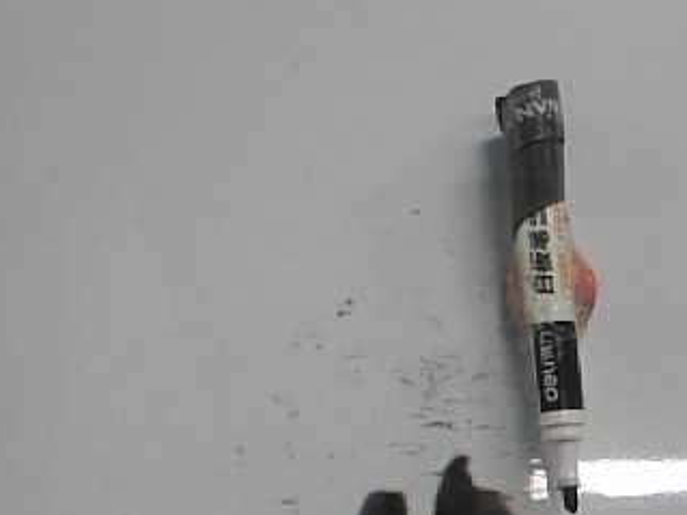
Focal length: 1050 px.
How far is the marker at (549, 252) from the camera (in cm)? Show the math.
Real span ≈ 13.5 cm
Opposite edges: (538, 83), (567, 508)
Span in pixels = √((567 − 538)² + (508 − 83)²) = 426 px
Depth = focal length × real span ÷ span in pixels = 1050 × 13.5 ÷ 426 = 33.3 cm
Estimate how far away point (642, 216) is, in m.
0.358
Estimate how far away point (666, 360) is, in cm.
34.8
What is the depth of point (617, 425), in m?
0.344
